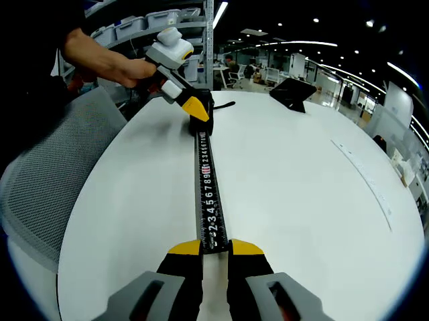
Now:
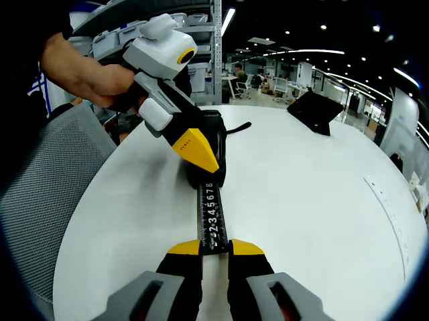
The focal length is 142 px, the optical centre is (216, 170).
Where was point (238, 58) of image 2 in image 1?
[231, 49]
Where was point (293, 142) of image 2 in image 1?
[268, 114]
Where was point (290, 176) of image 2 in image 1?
[261, 132]
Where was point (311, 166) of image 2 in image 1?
[280, 128]
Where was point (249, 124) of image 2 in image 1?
[233, 102]
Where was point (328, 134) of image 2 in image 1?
[303, 111]
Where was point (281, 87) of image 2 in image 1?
[272, 77]
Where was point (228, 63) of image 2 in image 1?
[221, 54]
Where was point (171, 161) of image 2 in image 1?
[174, 125]
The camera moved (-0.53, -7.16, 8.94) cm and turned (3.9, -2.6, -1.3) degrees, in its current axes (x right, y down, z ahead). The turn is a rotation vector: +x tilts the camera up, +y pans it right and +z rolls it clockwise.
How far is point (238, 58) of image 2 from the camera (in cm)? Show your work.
Same point in image 1: (231, 49)
Lens distortion: too large to triangulate
Depth ≈ 425.5 cm
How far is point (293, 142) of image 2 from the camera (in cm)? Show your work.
Same point in image 1: (268, 114)
Lens distortion: too large to triangulate
Depth ≈ 29.4 cm
